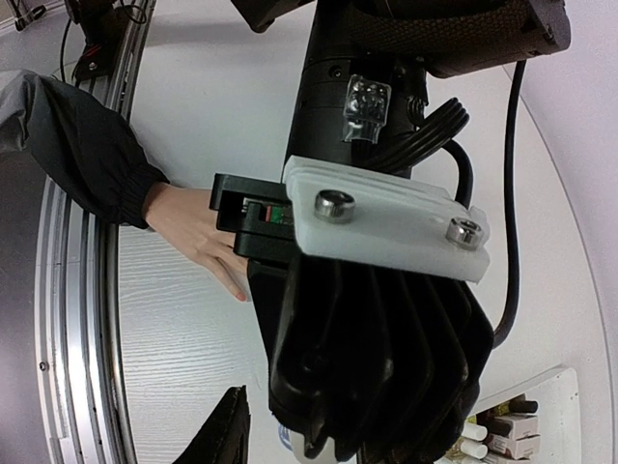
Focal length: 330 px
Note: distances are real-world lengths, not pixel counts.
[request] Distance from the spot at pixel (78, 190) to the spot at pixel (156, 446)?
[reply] 29.8 centimetres
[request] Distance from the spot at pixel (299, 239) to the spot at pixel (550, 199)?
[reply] 58.4 centimetres
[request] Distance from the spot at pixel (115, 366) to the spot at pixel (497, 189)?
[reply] 56.0 centimetres
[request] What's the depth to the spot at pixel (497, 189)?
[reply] 44.1 centimetres
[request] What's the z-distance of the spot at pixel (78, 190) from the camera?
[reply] 32.3 centimetres
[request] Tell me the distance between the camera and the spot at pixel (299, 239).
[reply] 5.5 centimetres
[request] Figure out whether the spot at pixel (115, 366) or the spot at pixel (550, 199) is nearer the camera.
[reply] the spot at pixel (115, 366)
